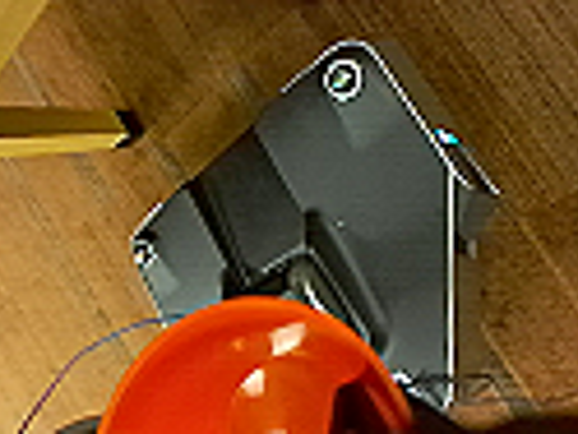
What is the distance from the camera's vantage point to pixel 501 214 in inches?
30.61

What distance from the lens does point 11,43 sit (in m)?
0.368

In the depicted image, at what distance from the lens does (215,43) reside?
1.008m

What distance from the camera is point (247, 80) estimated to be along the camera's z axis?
98.6cm

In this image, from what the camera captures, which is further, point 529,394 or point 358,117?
point 529,394

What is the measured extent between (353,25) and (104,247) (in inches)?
39.32

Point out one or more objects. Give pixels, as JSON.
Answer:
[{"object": "orange bowl", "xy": [256, 371]}]

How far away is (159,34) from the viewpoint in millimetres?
1082

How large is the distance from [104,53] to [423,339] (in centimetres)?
112.5

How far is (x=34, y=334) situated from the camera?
1.639 meters

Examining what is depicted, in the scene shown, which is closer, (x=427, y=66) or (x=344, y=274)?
(x=344, y=274)

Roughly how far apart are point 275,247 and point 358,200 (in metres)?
0.195

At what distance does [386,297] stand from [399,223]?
110mm

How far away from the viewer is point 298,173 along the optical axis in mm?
654

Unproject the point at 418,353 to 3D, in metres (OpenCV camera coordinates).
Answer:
(0.183, 0.194, 0.583)

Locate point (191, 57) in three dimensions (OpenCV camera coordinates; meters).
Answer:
(-0.239, -0.397, 1.048)

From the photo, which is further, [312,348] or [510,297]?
[510,297]

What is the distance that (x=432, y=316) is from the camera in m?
0.566
